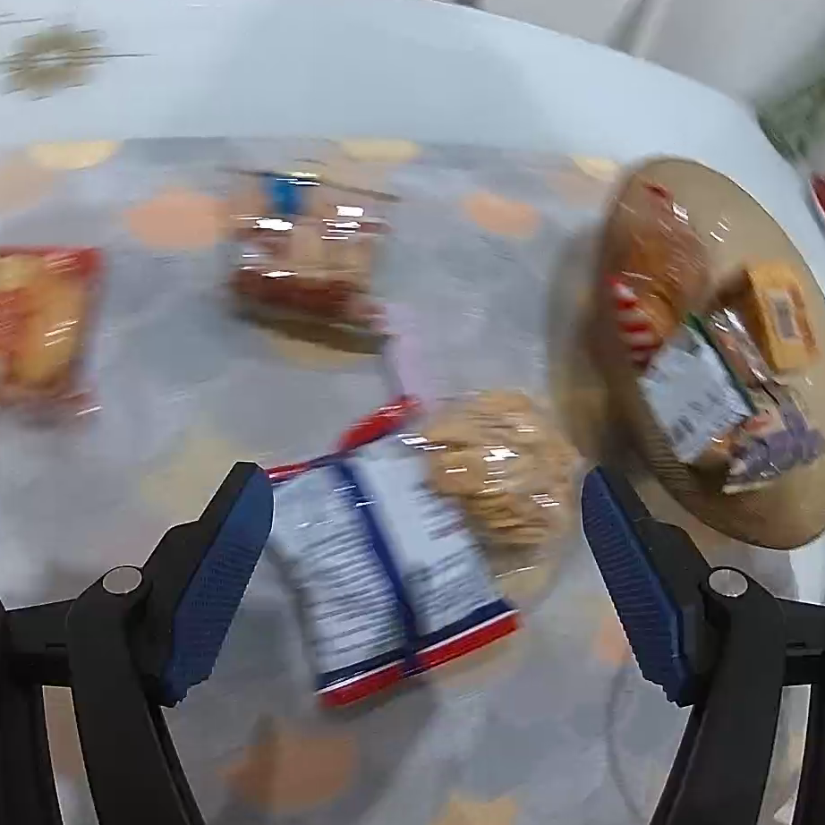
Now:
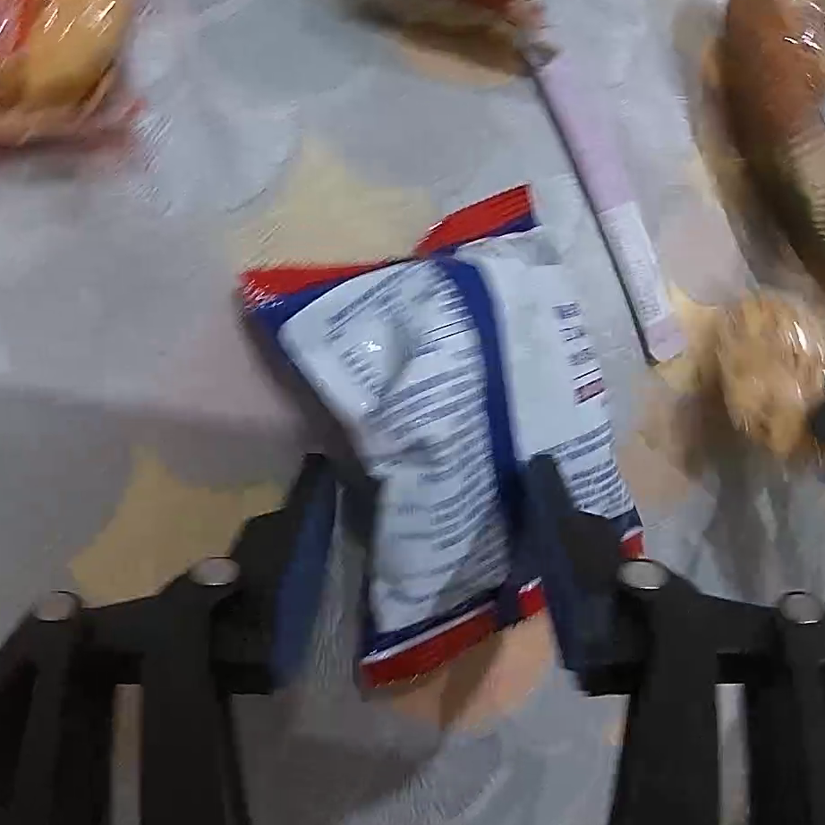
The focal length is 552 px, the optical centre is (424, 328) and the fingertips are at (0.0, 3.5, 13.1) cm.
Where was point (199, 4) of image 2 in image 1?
[131, 309]
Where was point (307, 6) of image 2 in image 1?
[206, 310]
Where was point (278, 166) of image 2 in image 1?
[175, 435]
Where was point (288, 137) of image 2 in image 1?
[182, 414]
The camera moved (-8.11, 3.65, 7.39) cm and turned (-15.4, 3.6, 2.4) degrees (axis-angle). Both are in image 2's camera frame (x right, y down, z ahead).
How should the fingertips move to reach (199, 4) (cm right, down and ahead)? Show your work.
In image 1: (131, 309)
Lens distortion: too large to triangulate
Depth ≈ 13.7 cm
Right of the camera ≈ -6.9 cm
Down from the camera ≈ -9.9 cm
Offset = (right, down, depth) - fingertips = (-6.9, -9.9, 13.7) - (0.0, 3.5, 13.1) = (-6.9, -13.4, 0.6) cm
Between the fingers? no
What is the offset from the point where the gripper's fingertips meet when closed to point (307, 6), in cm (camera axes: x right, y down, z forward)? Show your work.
In image 1: (206, 310)
Lens distortion: too large to triangulate
Depth ≈ 15.4 cm
Right of the camera ≈ -3.8 cm
Down from the camera ≈ -10.4 cm
Offset = (right, down, depth) - fingertips = (-3.8, -10.4, 15.4) - (0.0, 3.5, 13.1) = (-3.8, -13.9, 2.3) cm
Between the fingers? no
